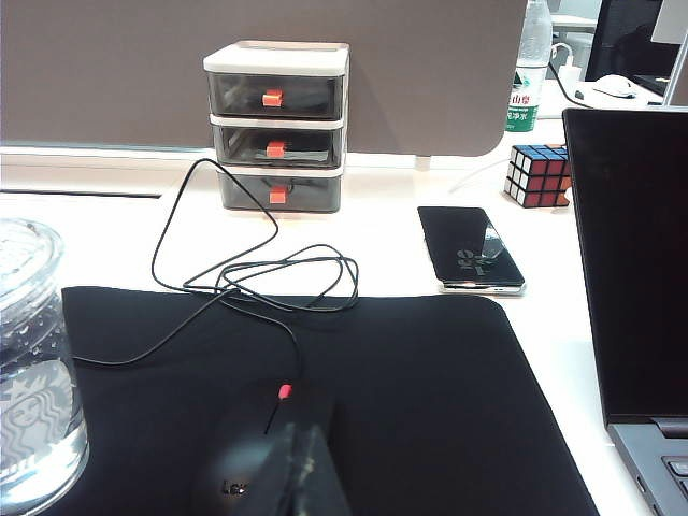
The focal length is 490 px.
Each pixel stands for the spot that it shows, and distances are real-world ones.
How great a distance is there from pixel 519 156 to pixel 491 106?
0.298ft

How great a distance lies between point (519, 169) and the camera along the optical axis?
57.0cm

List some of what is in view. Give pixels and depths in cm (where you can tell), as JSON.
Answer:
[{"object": "black mouse", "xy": [249, 472]}, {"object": "cup", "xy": [26, 366], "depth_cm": 19.9}, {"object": "mat", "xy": [430, 386], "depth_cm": 30.9}, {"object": "phone", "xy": [471, 248], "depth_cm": 46.3}, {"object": "three-drawer organizer", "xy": [278, 125], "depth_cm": 47.2}]

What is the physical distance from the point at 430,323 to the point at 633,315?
0.13 meters

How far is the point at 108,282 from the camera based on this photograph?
0.41 m

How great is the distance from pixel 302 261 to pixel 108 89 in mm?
389

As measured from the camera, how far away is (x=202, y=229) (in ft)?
1.64

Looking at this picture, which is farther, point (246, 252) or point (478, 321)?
point (246, 252)

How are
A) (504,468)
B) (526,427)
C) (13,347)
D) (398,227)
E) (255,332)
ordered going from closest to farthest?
1. (13,347)
2. (504,468)
3. (526,427)
4. (255,332)
5. (398,227)

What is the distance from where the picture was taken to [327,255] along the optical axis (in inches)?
18.05

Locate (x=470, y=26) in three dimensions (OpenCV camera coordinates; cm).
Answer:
(13.9, -26.7, 57.1)

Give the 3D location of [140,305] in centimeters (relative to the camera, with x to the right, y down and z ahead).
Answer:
(-16.0, 3.8, 37.3)

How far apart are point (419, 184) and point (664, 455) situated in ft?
1.39

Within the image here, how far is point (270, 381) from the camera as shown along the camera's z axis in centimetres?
28.7

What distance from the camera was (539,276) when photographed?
0.44m

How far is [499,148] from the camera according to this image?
74.0 centimetres

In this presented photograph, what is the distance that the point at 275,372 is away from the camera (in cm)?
31.6

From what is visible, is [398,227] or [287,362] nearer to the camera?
[287,362]
